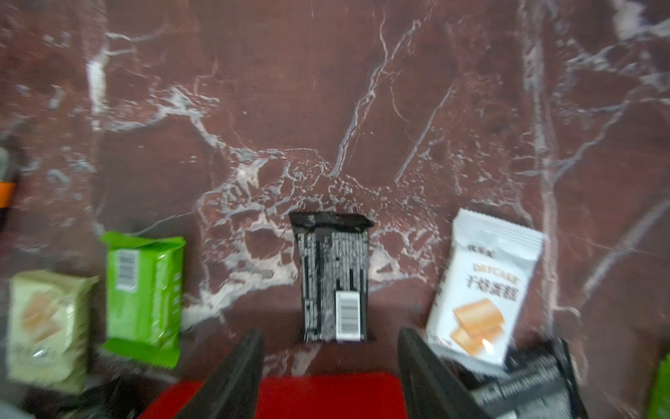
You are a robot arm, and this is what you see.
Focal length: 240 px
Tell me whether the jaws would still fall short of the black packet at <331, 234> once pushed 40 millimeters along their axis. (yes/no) Yes
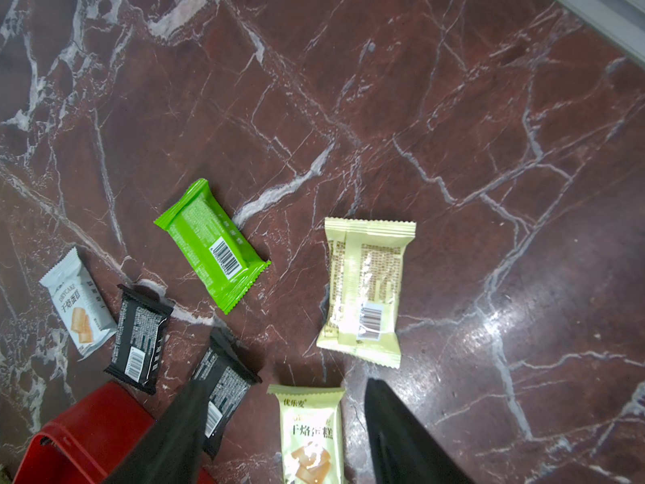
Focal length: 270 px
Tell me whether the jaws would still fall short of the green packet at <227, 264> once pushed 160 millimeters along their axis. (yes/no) No
